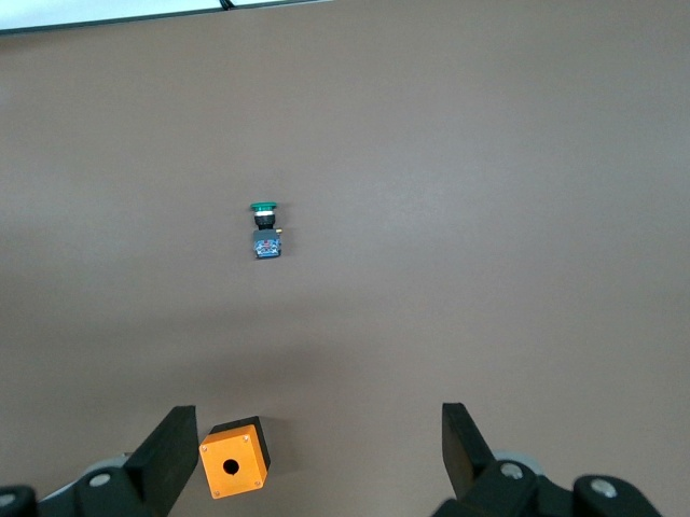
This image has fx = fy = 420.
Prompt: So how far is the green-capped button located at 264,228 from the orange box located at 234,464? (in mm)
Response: Around 334 mm.

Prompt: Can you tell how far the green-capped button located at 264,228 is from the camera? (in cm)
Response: The depth is 59.7 cm.

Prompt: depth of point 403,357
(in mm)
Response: Point 403,357 sits about 630 mm away.

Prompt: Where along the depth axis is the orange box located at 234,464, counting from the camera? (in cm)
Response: It's roughly 57.9 cm from the lens.

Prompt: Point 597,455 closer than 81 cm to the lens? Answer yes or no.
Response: yes

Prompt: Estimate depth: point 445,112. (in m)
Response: Around 0.611 m.

